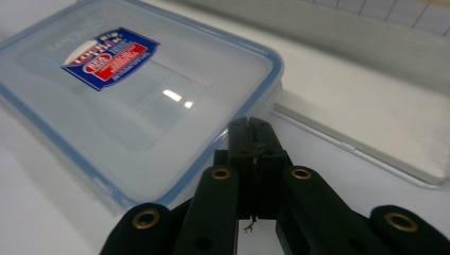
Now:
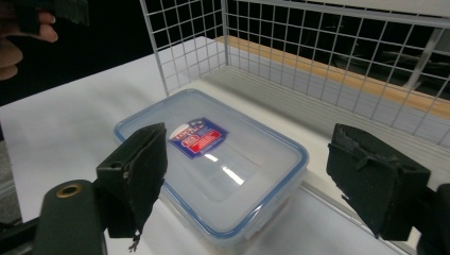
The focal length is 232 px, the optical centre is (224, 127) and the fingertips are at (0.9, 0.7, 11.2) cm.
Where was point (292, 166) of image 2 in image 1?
[259, 81]
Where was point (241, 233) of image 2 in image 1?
[182, 195]
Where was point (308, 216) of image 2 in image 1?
[288, 147]
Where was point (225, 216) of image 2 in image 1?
[155, 173]
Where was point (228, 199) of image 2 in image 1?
[159, 144]
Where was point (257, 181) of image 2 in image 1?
[205, 110]
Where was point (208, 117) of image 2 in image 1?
[128, 26]
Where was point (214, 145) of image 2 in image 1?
[136, 64]
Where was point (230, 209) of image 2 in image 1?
[163, 161]
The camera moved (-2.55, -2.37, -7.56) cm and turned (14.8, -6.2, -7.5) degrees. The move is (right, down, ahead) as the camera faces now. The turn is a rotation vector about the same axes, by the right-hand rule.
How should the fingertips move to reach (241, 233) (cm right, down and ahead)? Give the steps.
In image 1: (182, 195)
Lens distortion: small
With the camera's turn undone = (182, 195) rotated by (-14.8, 6.2, 7.5) degrees = (191, 260)
Disparity in x = 191 − 241 = -50 px
Pixels from centre = 191 − 224 = -33 px
Depth = (focal length × move right − pixels from centre × move ahead) / disparity = (232 × (-2.55) − (-33) × (-7.56)) / (-50) = (-591.6 − 249.48) / (-50) = -841.08 / (-50) = 16.8 cm
Right of the camera = (x − centre x) × depth / focal length = (241 − 224) × 16.8 / 232 = 1.2 cm
Down from the camera = (y − centre y) × depth / focal length = (233 − 127) × 16.8 / 232 = 7.7 cm
From the fingertips = (right, down, depth) − fingertips = (1.2, 7.7, 16.8) − (0.9, 0.7, 11.2) = (0.3, 7.0, 5.6) cm
If I closed now, would that point be between the fingertips? no
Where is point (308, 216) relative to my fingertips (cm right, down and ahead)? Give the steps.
In image 1: (288, 147)
Lens distortion: small
With the camera's turn undone = (288, 147) rotated by (-14.8, 6.2, 7.5) degrees = (313, 223)
Disparity in y = 223 − 216 = 7 px, too small to triangulate
Depth by eye ≈ 23.8 cm
Right of the camera = (x − centre x) × depth / focal length = (308 − 224) × 23.8 / 232 = 8.6 cm
Down from the camera = (y − centre y) × depth / focal length = (216 − 127) × 23.8 / 232 = 9.1 cm
From the fingertips = (right, down, depth) − fingertips = (8.6, 9.1, 23.8) − (0.9, 0.7, 11.2) = (7.7, 8.4, 12.6) cm
If I closed now, would that point be between the fingertips? no
